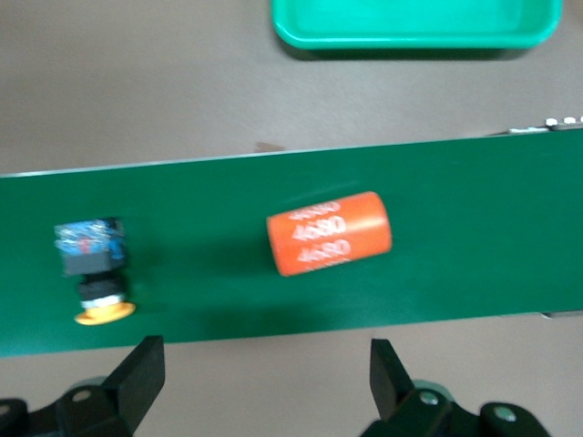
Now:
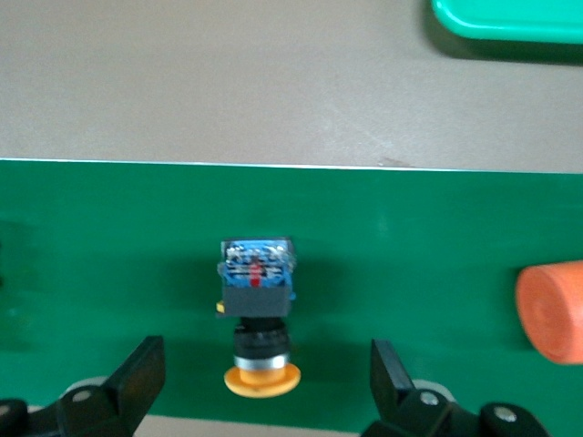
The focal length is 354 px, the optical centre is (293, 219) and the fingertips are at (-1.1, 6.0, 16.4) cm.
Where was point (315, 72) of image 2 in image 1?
[198, 81]
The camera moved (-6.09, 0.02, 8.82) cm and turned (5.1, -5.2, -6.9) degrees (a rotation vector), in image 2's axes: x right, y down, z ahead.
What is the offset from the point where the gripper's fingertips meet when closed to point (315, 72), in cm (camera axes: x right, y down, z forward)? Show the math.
Match in image 1: (198, 81)
Lens distortion: small
Without the rotation = (198, 81) rotated by (-5.1, 5.2, 6.9) degrees = (248, 110)
Disparity in x = 248 - 315 = -67 px
Pixels from centre = 248 - 293 = -45 px
Depth = (focal length * move right - pixels from centre * move ahead) / disparity = (354 * (-6.09) - (-45) * 8.82) / (-67) = (-2155.86 - (-396.9)) / (-67) = -1758.96 / (-67) = 26.3 cm
Right of the camera ~ 1.6 cm
Down from the camera ~ -11.1 cm
Offset = (right, down, depth) - fingertips = (1.6, -11.1, 26.3) - (-1.1, 6.0, 16.4) = (2.7, -17.1, 9.9) cm
If I closed now, would that point be between the fingertips? no
